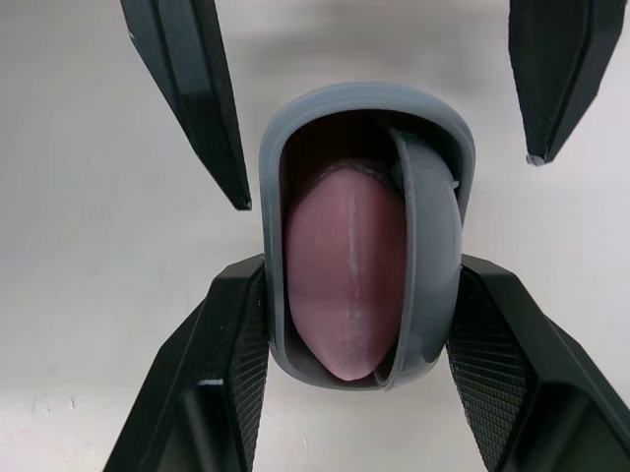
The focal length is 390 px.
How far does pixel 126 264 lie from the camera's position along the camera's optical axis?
0.129 meters

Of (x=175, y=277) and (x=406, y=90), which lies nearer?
(x=406, y=90)

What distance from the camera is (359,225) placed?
0.066 m

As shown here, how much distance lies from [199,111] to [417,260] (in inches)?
1.95

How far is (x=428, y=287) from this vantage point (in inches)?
2.58

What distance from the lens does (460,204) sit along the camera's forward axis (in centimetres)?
7.8

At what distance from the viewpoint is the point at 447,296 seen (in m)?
0.068

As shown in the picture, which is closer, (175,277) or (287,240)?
(287,240)

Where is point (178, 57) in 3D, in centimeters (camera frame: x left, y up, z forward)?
(2.5, 3.3, 7.0)

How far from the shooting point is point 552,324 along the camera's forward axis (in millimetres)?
63

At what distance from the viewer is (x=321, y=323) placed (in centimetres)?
7.1

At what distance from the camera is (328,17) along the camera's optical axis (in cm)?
13.8

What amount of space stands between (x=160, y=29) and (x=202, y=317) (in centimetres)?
5.1

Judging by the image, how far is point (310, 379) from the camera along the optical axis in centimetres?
8.2

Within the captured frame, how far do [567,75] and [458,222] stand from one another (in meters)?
0.045

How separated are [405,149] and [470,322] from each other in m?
0.034

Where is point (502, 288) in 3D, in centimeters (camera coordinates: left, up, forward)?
(-3.3, -0.9, 6.8)

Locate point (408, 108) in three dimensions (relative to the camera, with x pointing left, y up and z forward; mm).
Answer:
(-16, 22, 66)

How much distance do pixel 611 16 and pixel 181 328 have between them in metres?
0.101

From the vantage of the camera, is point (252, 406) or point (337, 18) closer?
point (252, 406)

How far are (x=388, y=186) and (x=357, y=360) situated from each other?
0.033 meters
